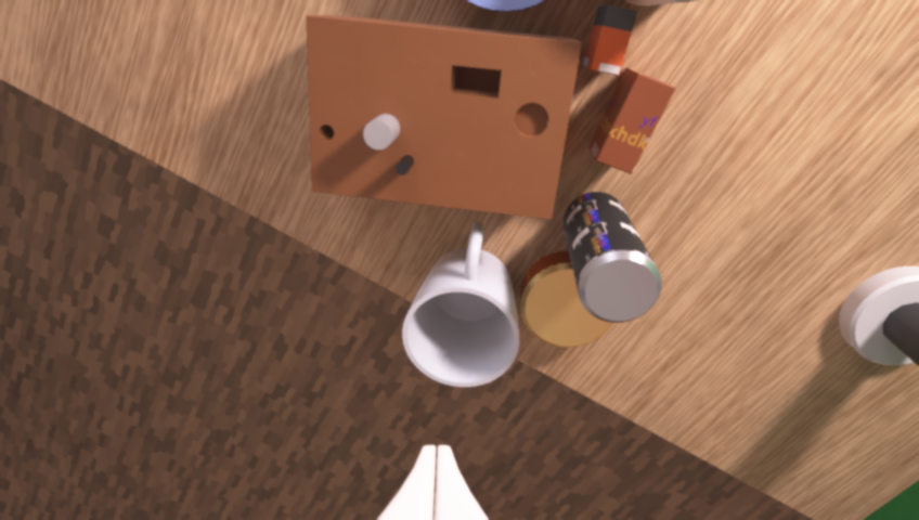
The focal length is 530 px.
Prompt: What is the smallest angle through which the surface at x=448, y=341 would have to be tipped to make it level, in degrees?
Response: approximately 85°

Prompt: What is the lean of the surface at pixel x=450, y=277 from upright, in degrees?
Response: approximately 3°

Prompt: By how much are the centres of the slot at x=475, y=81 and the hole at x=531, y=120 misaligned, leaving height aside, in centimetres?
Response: approximately 4.5 centimetres

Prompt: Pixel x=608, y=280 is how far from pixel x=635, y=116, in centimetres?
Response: approximately 12.6 centimetres

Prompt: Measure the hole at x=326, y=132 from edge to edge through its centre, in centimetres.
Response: approximately 1.1 centimetres

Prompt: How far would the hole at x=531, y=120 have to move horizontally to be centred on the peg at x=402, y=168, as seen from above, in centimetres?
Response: approximately 9.1 centimetres

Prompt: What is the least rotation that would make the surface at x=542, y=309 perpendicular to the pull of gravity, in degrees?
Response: approximately 0°

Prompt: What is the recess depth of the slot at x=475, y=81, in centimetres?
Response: approximately 3.0 centimetres

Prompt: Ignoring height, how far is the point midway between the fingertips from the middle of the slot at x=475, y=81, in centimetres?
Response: approximately 5.0 centimetres

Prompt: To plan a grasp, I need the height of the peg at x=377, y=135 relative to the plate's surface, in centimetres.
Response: approximately 2.5 centimetres

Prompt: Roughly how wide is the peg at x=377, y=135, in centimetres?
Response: approximately 1.9 centimetres

